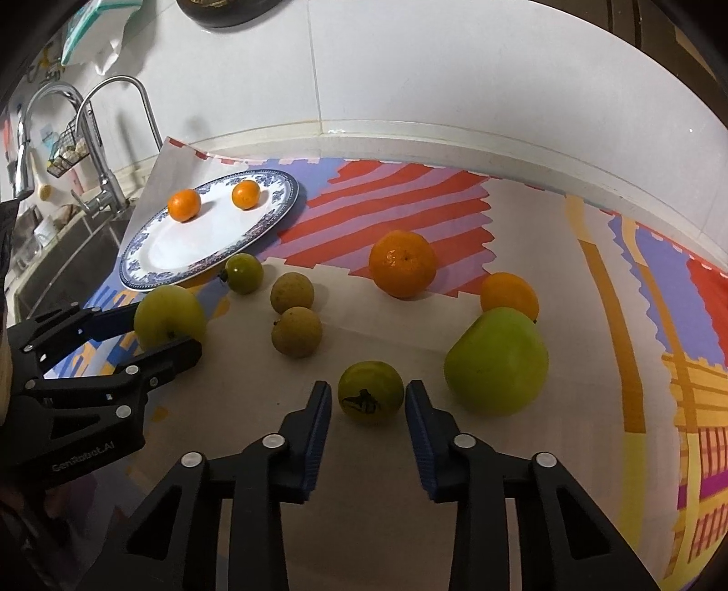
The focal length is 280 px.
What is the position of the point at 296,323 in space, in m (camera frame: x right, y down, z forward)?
(-0.037, 0.006, 0.141)

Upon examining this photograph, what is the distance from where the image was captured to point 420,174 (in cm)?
28.7

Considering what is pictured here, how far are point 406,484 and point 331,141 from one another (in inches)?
14.12

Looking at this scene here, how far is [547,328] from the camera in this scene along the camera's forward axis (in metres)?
0.157

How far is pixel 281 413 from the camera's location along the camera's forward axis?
133mm

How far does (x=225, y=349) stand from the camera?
6.24 inches

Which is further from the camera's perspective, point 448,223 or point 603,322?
point 448,223

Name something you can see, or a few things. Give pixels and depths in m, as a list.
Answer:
- small green fruit (371, 392): 0.112 m
- green apple (497, 360): 0.101 m

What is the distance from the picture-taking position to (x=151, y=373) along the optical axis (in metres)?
0.105

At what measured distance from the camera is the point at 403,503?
103mm

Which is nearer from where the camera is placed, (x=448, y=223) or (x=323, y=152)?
(x=448, y=223)

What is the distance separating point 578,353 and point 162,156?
0.513m

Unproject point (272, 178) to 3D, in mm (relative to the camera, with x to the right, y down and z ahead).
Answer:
(-115, -161, 295)

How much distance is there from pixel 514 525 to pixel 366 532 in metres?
0.069

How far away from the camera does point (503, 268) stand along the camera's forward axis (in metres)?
0.193

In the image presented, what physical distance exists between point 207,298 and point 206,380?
0.233 feet

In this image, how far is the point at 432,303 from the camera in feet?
0.572

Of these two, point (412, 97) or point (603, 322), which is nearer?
point (603, 322)
